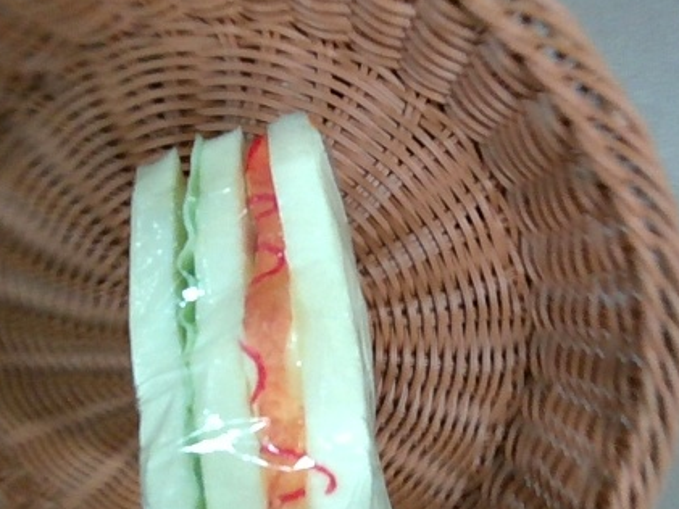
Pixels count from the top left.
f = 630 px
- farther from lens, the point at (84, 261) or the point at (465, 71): The point at (84, 261)
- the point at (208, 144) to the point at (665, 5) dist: 16 cm
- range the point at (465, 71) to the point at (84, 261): 15 cm
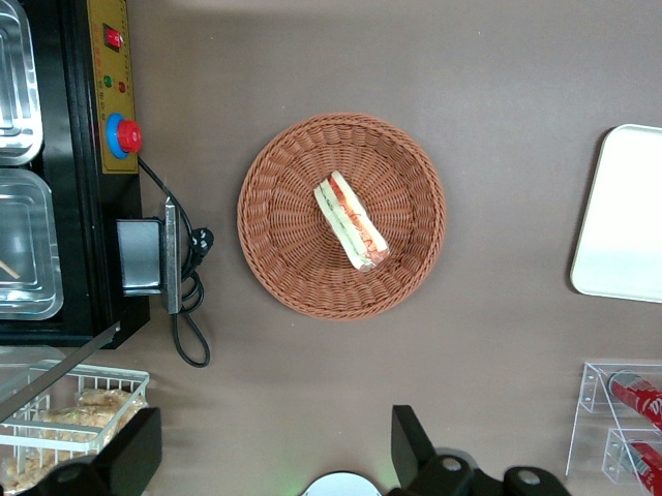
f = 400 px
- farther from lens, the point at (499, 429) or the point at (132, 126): The point at (499, 429)
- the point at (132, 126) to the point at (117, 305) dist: 24 cm
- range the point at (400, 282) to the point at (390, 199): 12 cm
